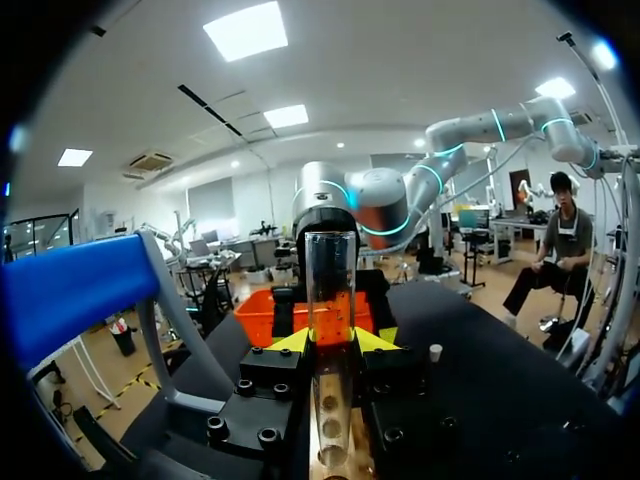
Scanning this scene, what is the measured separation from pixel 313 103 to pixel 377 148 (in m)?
2.54

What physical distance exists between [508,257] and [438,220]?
2.13 metres

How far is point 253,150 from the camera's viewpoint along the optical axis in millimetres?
3585

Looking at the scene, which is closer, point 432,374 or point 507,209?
point 432,374

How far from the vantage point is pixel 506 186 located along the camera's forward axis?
11.937 ft

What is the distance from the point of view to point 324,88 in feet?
6.80

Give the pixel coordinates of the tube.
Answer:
(330, 285)

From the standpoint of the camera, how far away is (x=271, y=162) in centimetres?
465.8

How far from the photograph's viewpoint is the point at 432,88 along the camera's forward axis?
1980 millimetres

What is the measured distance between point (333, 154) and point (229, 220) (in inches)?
126.76

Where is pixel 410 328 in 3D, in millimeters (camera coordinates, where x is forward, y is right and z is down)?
(417, 174, 169)

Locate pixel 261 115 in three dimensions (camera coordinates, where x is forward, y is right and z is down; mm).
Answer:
(2490, -990, -1940)

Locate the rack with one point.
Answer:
(335,444)

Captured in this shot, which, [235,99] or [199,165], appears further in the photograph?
[199,165]

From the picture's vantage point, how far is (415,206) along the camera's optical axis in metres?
0.44

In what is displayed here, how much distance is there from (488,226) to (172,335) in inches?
193.25

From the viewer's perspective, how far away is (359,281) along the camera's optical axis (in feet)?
0.79

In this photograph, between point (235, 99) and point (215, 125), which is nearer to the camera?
point (235, 99)

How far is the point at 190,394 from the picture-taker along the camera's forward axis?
0.785 ft
